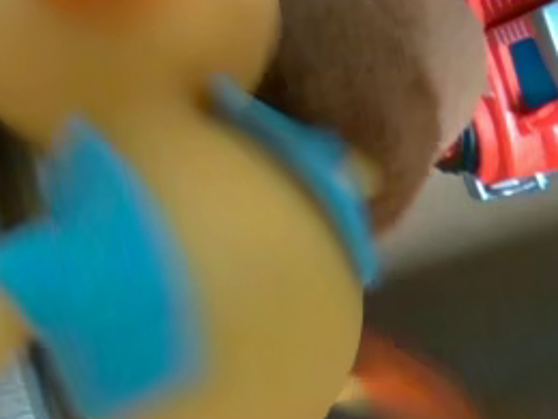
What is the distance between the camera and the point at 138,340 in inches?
3.87

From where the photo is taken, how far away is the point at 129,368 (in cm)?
9.9

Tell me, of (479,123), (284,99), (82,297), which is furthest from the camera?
(479,123)

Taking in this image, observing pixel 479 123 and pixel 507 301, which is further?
pixel 507 301

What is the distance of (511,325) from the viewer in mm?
244

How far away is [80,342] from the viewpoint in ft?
0.322

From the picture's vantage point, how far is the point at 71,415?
111 mm

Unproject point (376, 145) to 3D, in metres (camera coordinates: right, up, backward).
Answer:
(0.018, 0.012, -0.136)

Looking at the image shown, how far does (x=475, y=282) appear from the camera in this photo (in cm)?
24.0

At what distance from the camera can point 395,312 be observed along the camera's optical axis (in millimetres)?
233

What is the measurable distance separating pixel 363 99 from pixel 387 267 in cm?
10.7

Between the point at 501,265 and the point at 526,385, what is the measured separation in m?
0.040

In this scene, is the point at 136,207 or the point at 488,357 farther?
the point at 488,357

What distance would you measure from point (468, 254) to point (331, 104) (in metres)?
0.124

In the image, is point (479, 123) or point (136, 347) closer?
point (136, 347)

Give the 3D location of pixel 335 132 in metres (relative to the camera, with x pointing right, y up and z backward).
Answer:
(0.010, 0.014, -0.133)

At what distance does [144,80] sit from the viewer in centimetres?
10.6

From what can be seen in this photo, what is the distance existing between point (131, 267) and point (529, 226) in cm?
18.0

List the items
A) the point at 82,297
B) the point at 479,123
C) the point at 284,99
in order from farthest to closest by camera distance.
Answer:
the point at 479,123, the point at 284,99, the point at 82,297

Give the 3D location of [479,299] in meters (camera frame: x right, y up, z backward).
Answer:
(0.066, -0.030, -0.241)

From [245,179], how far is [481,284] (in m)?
0.157

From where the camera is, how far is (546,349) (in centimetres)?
24.8
